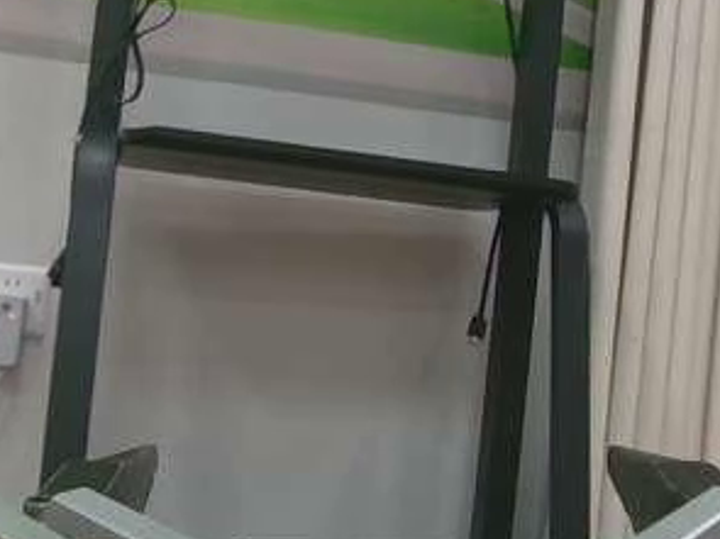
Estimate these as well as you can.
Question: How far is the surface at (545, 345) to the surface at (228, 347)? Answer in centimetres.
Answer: about 39.9 centimetres

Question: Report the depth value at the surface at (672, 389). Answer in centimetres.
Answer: about 119.8 centimetres

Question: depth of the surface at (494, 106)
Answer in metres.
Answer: about 1.288 metres

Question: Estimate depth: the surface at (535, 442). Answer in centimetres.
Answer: about 124.0 centimetres

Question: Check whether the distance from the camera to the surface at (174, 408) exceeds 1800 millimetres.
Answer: no

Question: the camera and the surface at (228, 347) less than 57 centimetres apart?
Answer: no

